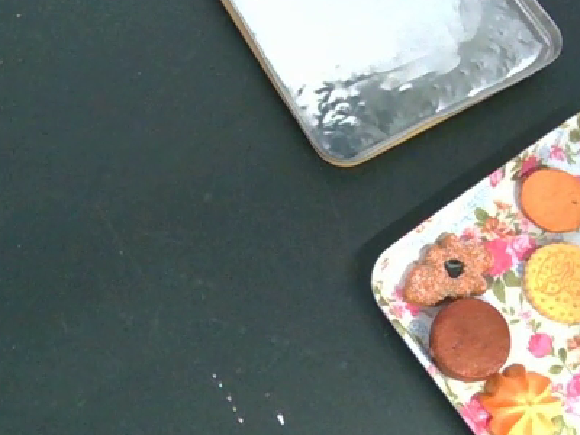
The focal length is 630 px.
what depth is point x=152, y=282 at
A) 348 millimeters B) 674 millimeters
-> A
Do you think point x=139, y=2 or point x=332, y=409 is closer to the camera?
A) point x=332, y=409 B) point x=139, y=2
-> A
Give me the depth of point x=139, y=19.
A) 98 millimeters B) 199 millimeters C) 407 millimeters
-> C
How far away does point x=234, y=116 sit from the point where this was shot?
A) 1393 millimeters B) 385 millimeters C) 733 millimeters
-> B
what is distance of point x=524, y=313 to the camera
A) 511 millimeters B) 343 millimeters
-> B
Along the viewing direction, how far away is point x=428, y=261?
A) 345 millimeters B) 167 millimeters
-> A
